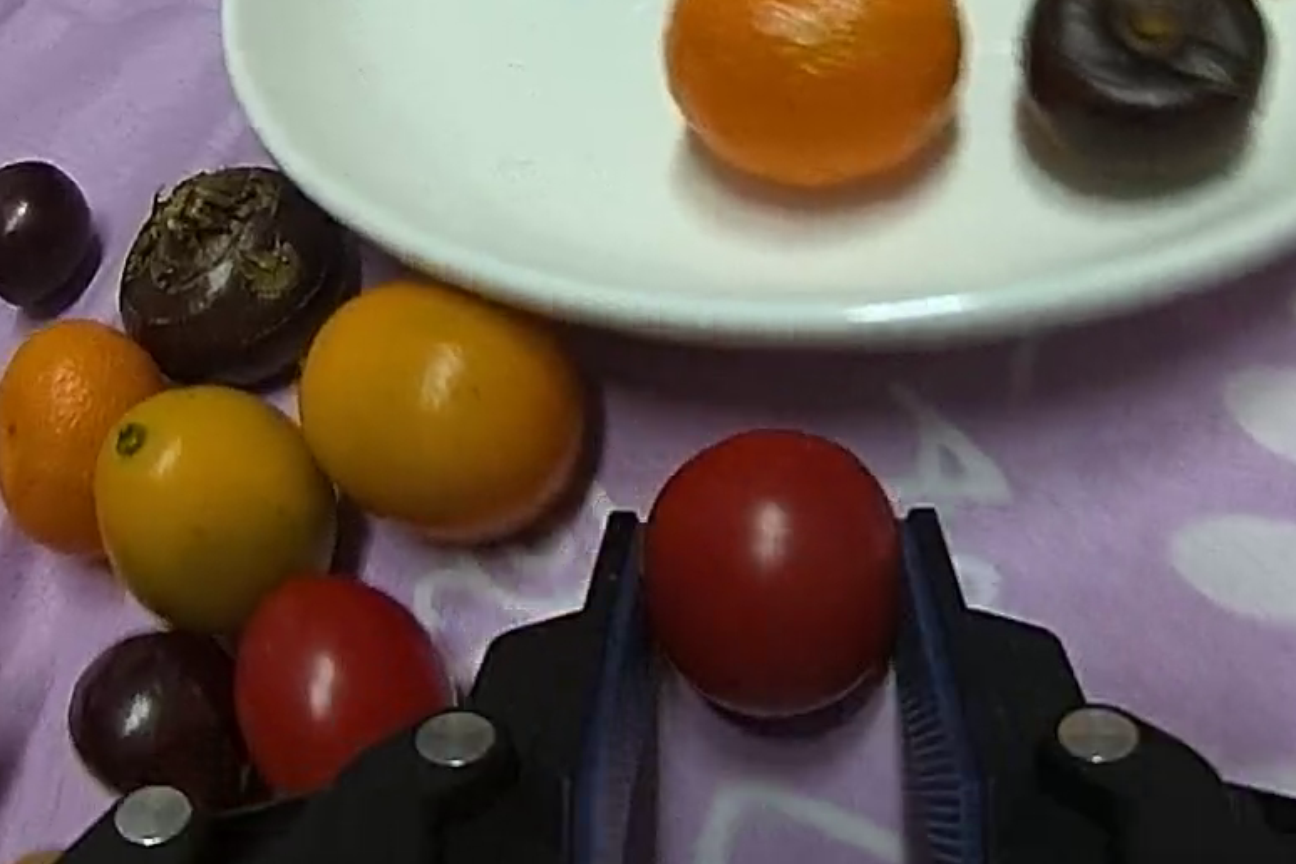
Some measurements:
Would cropping away the left half of the photo leave the part of the white plate at (390, 129) in it?
=> No
If only the left half of the picture were kept, would the part of the white plate at (390, 129) be cropped out?
=> No
